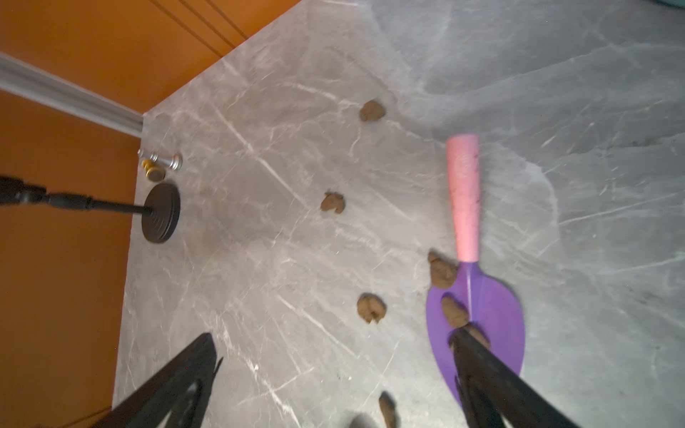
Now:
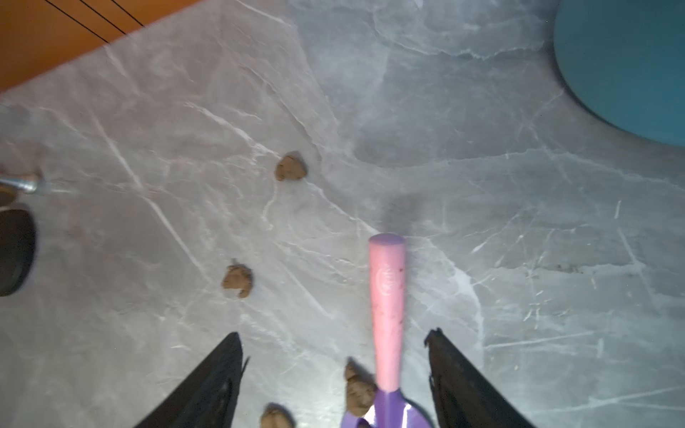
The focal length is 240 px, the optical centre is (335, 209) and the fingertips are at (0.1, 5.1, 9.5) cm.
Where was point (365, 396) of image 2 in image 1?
[448, 272]
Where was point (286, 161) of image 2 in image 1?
[368, 106]
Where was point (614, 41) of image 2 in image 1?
out of view
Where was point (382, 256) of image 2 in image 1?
[459, 145]
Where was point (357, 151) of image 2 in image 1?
[428, 87]
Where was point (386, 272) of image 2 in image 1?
[462, 158]
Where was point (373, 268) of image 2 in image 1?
[450, 159]
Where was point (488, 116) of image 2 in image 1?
[551, 31]
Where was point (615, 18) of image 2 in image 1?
out of view
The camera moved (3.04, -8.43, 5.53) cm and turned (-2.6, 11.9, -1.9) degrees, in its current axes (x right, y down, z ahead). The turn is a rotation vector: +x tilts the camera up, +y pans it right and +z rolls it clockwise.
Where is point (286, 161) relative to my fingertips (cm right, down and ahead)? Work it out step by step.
In image 1: (368, 106)
Lens distortion: small, but non-square pixels can throw off triangulation
Estimated depth ≈ 22.7 cm
Right of the camera ≈ -4.6 cm
Down from the camera ≈ -4.2 cm
From the fingertips = (right, down, depth) - fingertips = (-4.6, -4.2, 22.7) - (0.1, 5.1, 9.5) = (-4.7, -9.3, 13.2) cm
If I closed now, would that point be between the fingertips? no
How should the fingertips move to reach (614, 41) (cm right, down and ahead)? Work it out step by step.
In image 1: out of view, so can't triangulate
Estimated depth ≈ 12.9 cm
Right of the camera ≈ 15.1 cm
Down from the camera ≈ -8.4 cm
From the fingertips = (right, down, depth) - fingertips = (15.1, -8.4, 12.9) - (0.1, 5.1, 9.5) = (15.0, -13.5, 3.4) cm
If I closed now, would that point be between the fingertips? no
